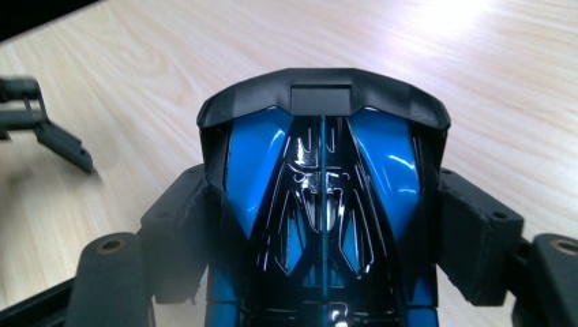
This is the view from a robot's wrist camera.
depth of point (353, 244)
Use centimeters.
About 7.3 centimeters

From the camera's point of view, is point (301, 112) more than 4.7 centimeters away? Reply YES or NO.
YES

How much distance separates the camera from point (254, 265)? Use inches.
About 2.9 inches

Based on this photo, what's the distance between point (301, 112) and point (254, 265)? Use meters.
About 0.041 meters

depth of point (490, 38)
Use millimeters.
About 253 millimeters

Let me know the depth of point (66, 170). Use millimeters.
About 225 millimeters

